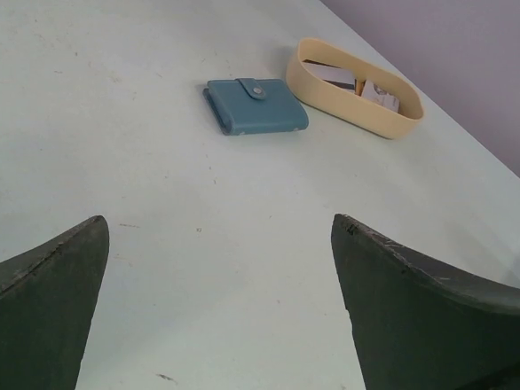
How much do the fingers need to go left or right to get in line with the wallet near (x=256, y=106)?
Probably 3.8 cm to the right.
By how much, and which way, is the beige tray near (x=317, y=92) off to the side of the gripper?
Approximately 11.8 cm to the right.
Quick check: fingertips to the wallet near (x=256, y=106), along the approach axis, how far?
Roughly 24.4 cm.
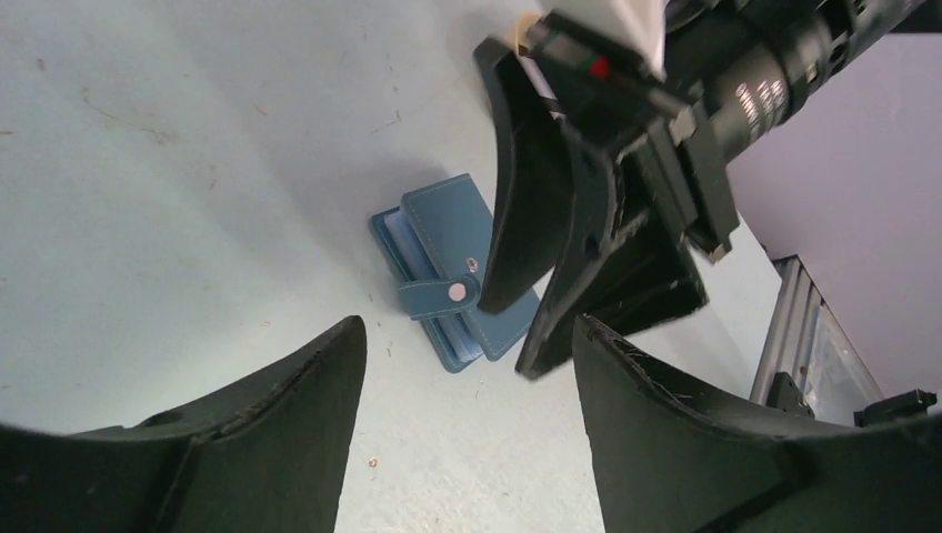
How much do the fingers need to go left or right to get in line with the wallet near (x=430, y=232)?
Probably 2.2 cm to the left.
Quick check: fingertips to the wallet near (x=430, y=232), along the approach axis, how far?
Roughly 10.4 cm.
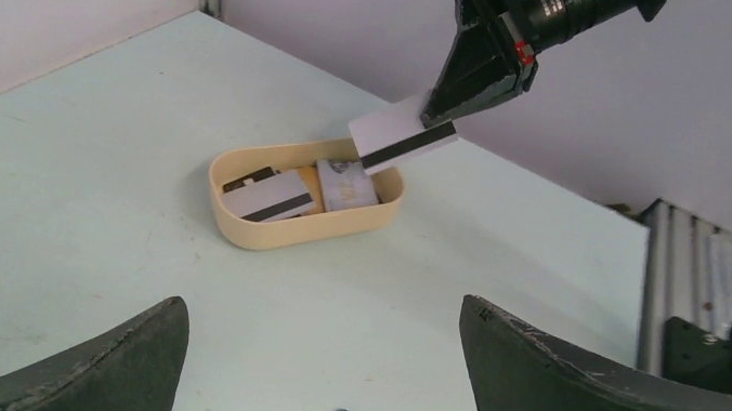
How much do the fingers need to go left or right to get in line with the beige tray near (x=253, y=235)?
Probably 6.3 cm to the left.
Quick check: fingertips to the beige tray near (x=253, y=235), along the approach axis, how far?
Roughly 19.0 cm.
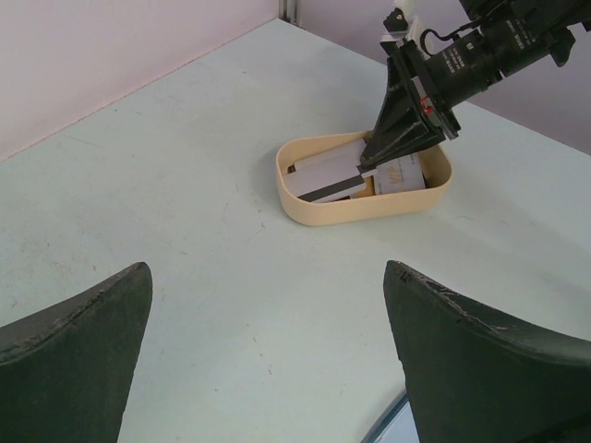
How much do the fingers need to go left or right to get in line with the beige oval tray near (x=314, y=214)?
Probably 4.6 cm to the right.
Quick check: fingertips to the beige oval tray near (x=314, y=214), along the approach axis, how far?
Roughly 18.6 cm.
